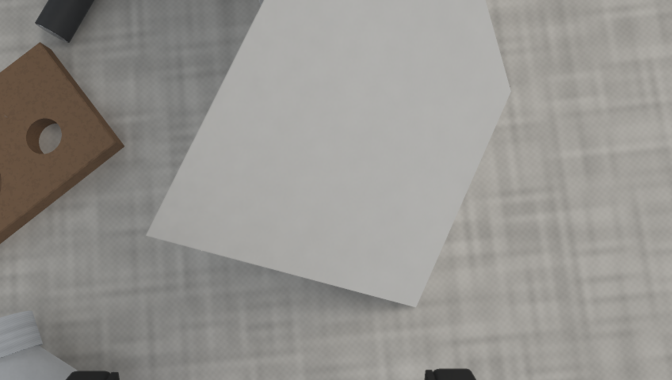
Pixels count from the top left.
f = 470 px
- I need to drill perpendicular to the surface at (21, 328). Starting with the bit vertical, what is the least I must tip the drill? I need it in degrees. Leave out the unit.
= 80
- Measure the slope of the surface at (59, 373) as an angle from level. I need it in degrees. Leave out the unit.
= 87
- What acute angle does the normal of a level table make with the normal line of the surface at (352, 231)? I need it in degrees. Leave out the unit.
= 63
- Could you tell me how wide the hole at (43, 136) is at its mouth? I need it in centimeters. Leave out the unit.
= 1.5
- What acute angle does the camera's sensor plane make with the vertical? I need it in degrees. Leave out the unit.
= 83
